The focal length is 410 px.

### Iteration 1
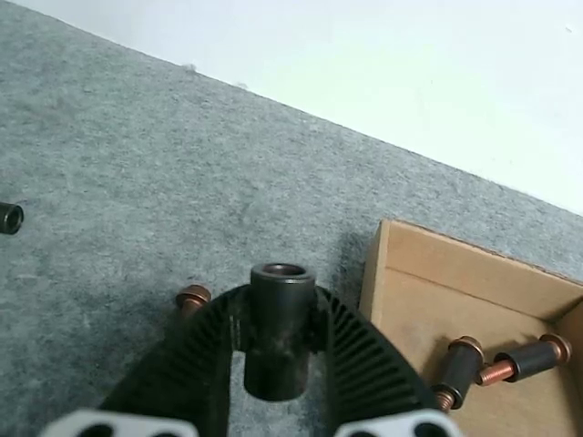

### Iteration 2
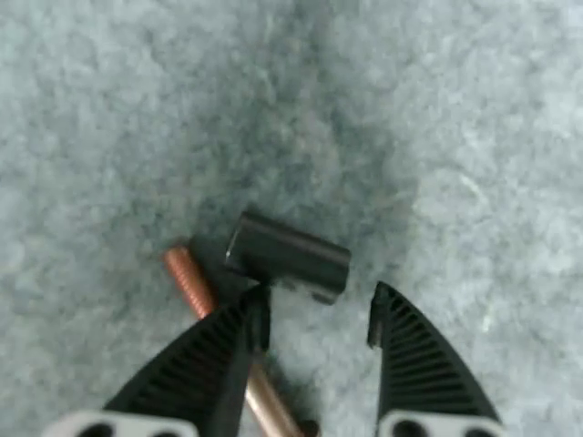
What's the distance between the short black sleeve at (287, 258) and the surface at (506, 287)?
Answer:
7.5 cm
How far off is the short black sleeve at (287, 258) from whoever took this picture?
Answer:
11.6 cm
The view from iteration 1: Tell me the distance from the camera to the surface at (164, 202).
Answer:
29.5 cm
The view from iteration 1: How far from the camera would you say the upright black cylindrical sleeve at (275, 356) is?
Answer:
11.6 cm
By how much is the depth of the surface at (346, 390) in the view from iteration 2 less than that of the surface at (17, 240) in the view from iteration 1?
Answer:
11.2 cm
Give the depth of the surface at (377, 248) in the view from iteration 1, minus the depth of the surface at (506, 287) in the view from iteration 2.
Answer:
12.0 cm
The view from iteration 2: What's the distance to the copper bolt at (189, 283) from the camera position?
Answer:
11.6 cm
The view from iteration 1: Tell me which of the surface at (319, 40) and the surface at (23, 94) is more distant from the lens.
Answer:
The surface at (319, 40)
